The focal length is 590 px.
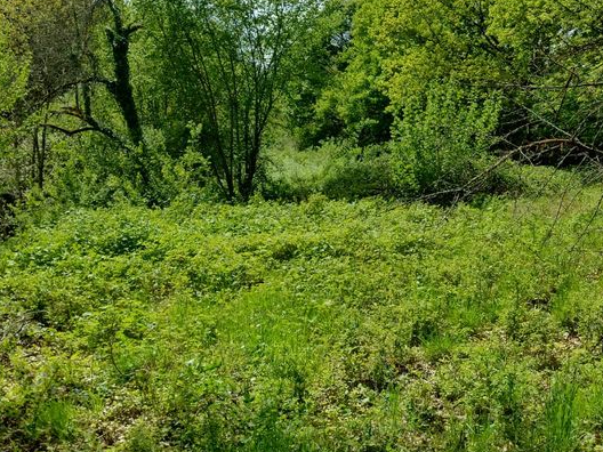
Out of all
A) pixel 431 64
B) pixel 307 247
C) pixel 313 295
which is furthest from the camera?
pixel 431 64

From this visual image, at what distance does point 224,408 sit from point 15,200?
10903 mm

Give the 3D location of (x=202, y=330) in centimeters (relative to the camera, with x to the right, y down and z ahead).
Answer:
(-99, 108, 656)

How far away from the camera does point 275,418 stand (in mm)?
4566

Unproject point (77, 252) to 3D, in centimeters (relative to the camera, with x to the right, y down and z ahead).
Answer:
(-340, 39, 993)

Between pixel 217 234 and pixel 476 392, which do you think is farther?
pixel 217 234

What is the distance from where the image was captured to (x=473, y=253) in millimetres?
8783

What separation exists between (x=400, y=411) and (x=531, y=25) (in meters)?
13.6

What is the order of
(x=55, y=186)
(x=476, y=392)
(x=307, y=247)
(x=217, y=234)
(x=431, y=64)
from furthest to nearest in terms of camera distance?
1. (x=431, y=64)
2. (x=55, y=186)
3. (x=217, y=234)
4. (x=307, y=247)
5. (x=476, y=392)

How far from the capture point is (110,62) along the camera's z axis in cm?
2291

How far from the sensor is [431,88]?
18319 millimetres

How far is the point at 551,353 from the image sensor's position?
18.3ft

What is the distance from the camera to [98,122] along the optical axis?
75.1 feet

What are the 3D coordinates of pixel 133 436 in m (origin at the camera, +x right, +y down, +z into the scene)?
(-1.16, 1.48, 4.55)

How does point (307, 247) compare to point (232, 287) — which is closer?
point (232, 287)

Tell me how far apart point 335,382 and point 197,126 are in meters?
14.8

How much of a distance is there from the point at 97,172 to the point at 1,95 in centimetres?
632

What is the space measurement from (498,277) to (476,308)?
3.53ft

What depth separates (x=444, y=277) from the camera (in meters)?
7.98

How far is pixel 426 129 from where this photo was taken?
631 inches

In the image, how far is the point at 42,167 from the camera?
1720 cm

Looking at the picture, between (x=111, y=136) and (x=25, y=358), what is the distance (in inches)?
607

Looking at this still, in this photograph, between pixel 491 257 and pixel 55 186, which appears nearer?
pixel 491 257
